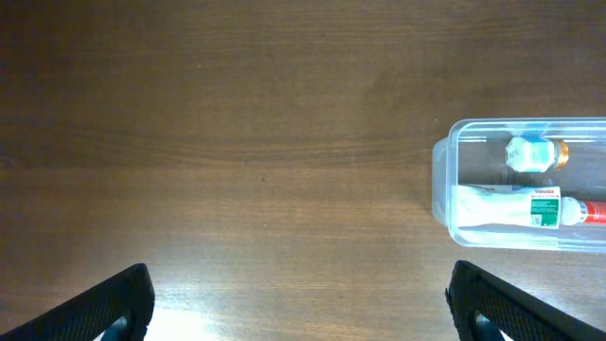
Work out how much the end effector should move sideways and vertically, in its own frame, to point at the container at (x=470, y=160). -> right 8.8 inches, down 3.8 inches
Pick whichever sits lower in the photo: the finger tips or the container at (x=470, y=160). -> the finger tips
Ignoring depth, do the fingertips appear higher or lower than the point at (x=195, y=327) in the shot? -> higher
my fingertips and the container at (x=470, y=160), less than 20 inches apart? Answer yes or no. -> yes
